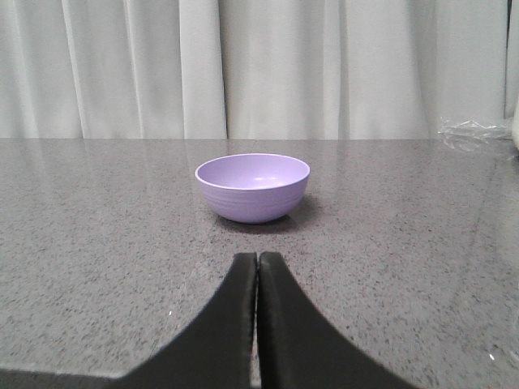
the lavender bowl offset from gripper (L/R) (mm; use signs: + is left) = 4
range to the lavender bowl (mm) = 522
